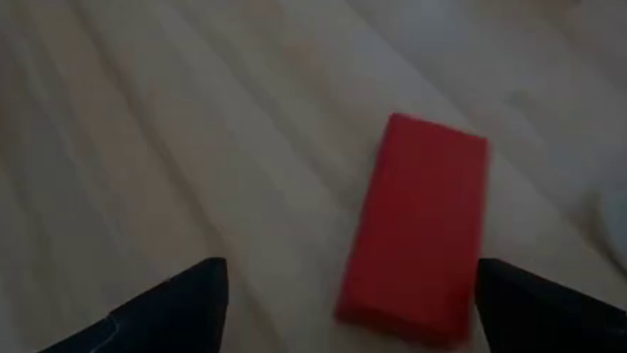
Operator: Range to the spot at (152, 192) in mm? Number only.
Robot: 136
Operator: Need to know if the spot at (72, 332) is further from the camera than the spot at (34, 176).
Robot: no
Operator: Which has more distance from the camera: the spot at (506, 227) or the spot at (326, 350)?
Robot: spot at (506, 227)
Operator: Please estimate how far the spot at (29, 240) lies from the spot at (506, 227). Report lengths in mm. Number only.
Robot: 138
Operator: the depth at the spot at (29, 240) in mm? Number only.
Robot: 124
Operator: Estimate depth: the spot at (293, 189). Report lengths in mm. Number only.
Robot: 141
